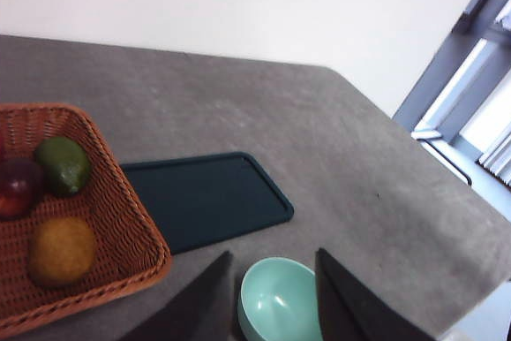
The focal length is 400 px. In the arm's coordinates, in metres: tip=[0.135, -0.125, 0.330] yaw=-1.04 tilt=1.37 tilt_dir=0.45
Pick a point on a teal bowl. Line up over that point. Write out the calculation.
Teal bowl: at (278, 306)
Spot straight below the gripper: below the picture
Gap right in the picture ≈ 0.118 m
Gap up in the picture ≈ 0.238 m
Picture right, in the arm's axes = (cos(yaw), sin(yaw)) = (cos(-1.04), sin(-1.04)) = (0.506, -0.862)
Picture up, in the arm's axes = (-sin(yaw), cos(yaw)) = (0.862, 0.506)
Move = gap right · picture right + gap up · picture up = 0.118 · (0.506, -0.862) + 0.238 · (0.862, 0.506) = (0.265, 0.019) m
Target = tip + move = (0.135, -0.125) + (0.265, 0.019) = (0.400, -0.106) m
Distance to move = √(0.265² + 0.019²) = 0.266 m
Lined up already (within 0.02 m)? 0.266 ≥ 0.02, so no
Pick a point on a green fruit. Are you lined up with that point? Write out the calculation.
Green fruit: at (63, 161)
Spot straight below the gripper: below the picture
Gap right in the picture ≈ -0.173 m
Gap up in the picture ≈ 0.303 m
Picture right, in the arm's axes = (cos(yaw), sin(yaw)) = (cos(-1.04), sin(-1.04)) = (0.506, -0.862)
Picture up, in the arm's axes = (-sin(yaw), cos(yaw)) = (0.862, 0.506)
Move = gap right · picture right + gap up · picture up = -0.173 · (0.506, -0.862) + 0.303 · (0.862, 0.506) = (0.174, 0.302) m
Target = tip + move = (0.135, -0.125) + (0.174, 0.302) = (0.309, 0.177) m
Distance to move = √(0.174² + 0.302²) = 0.349 m
Lined up (within 0.02 m)? 0.349 ≥ 0.02, so no
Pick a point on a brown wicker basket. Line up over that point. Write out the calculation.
Brown wicker basket: at (132, 253)
Spot straight below the gripper: below the picture
Gap right in the picture ≈ -0.067 m
Gap up in the picture ≈ 0.230 m
Picture right, in the arm's axes = (cos(yaw), sin(yaw)) = (cos(-1.04), sin(-1.04)) = (0.506, -0.862)
Picture up, in the arm's axes = (-sin(yaw), cos(yaw)) = (0.862, 0.506)
Move = gap right · picture right + gap up · picture up = -0.067 · (0.506, -0.862) + 0.230 · (0.862, 0.506) = (0.164, 0.174) m
Target = tip + move = (0.135, -0.125) + (0.164, 0.174) = (0.299, 0.049) m
Distance to move = √(0.164² + 0.174²) = 0.239 m
Lined up already (within 0.02 m)? 0.239 ≥ 0.02, so no
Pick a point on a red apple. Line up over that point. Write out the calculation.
Red apple: at (15, 187)
Spot straight below the gripper: below the picture
Gap right in the picture ≈ -0.195 m
Gap up in the picture ≈ 0.243 m
Picture right, in the arm's axes = (cos(yaw), sin(yaw)) = (cos(-1.04), sin(-1.04)) = (0.506, -0.862)
Picture up, in the arm's axes = (-sin(yaw), cos(yaw)) = (0.862, 0.506)
Move = gap right · picture right + gap up · picture up = -0.195 · (0.506, -0.862) + 0.243 · (0.862, 0.506) = (0.111, 0.291) m
Target = tip + move = (0.135, -0.125) + (0.111, 0.291) = (0.246, 0.166) m
Distance to move = √(0.111² + 0.291²) = 0.311 m
Lined up already (within 0.02 m)? 0.311 ≥ 0.02, so no
